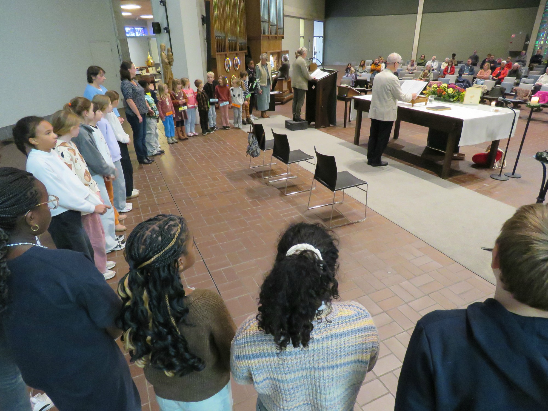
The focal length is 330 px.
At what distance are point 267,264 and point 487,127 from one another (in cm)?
410

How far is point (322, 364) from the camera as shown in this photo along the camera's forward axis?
3.72 feet

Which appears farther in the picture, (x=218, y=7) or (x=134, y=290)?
(x=218, y=7)

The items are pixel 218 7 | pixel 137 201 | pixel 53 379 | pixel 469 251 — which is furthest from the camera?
pixel 218 7

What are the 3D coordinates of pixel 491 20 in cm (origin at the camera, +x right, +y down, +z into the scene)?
(1110, -947, 1709)

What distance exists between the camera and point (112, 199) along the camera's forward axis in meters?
3.86

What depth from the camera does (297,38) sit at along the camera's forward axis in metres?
17.2

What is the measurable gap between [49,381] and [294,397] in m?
0.95

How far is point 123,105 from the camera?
39.9ft

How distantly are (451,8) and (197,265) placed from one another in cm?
2085

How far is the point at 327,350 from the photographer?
112 cm

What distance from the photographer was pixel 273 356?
1116 millimetres

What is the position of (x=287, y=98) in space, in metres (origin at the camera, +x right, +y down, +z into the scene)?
(0.49, -3.94, 12.28)

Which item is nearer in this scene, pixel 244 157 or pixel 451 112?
pixel 451 112

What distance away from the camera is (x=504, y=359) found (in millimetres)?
750

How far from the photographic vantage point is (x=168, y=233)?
1.12m

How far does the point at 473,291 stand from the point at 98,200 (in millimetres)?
3258

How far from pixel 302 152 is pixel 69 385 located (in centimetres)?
435

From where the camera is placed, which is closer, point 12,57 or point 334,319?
point 334,319

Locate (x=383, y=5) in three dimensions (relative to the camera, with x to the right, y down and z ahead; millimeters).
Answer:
(6548, -11942, 19969)

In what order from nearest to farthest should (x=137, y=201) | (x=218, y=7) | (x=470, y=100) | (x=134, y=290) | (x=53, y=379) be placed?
(x=134, y=290), (x=53, y=379), (x=137, y=201), (x=470, y=100), (x=218, y=7)

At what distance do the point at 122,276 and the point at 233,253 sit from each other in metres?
1.11

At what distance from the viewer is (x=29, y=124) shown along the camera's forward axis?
2.18 metres
